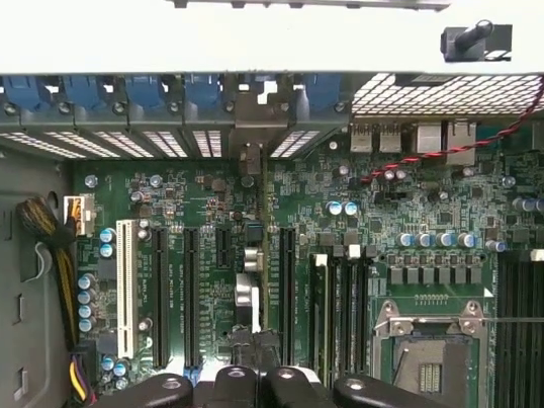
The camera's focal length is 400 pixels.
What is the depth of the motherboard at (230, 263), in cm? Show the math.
Actual span ≈ 28.2 cm
Endpoints: (77, 252), (508, 284)
Span in pixels = √((508 − 77)² + (284 − 252)²) = 432 px
Distance = focal length × actual span ÷ span in pixels = 400 × 28.2 ÷ 432 = 26.1 cm
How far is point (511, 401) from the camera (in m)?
0.26
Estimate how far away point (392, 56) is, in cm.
10.6
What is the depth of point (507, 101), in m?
0.19
